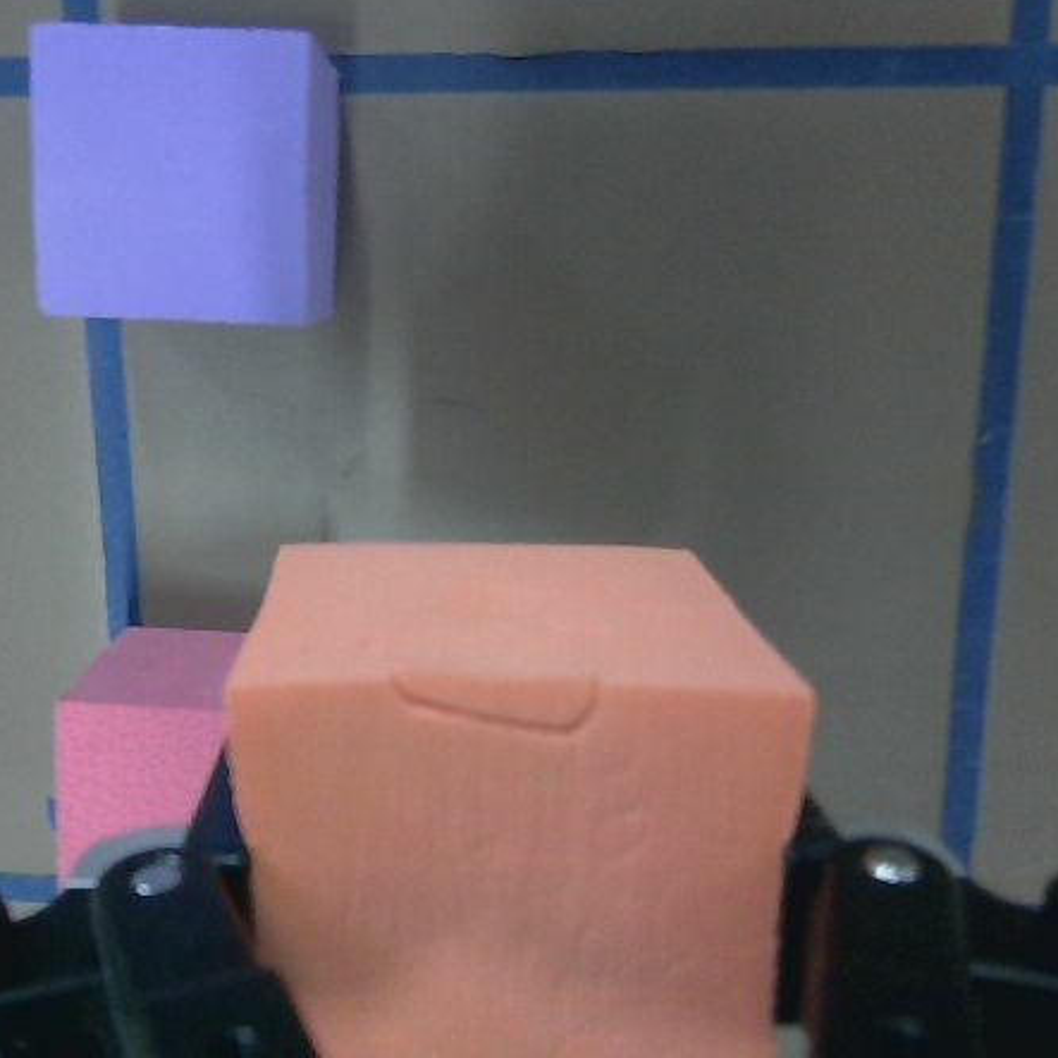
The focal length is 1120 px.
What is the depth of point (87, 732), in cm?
27.6
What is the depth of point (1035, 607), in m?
0.310
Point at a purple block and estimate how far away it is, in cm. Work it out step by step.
Location: (185, 139)
Opposite edges: (177, 318), (186, 29)
Size in the image = √((186 - 177)² + (318 - 29)²) = 289 px
Real size ≈ 6.0 cm
Depth = focal length · real size / size in the image = 1120 · 6.0 / 289 = 23.3 cm
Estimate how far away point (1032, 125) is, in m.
0.282
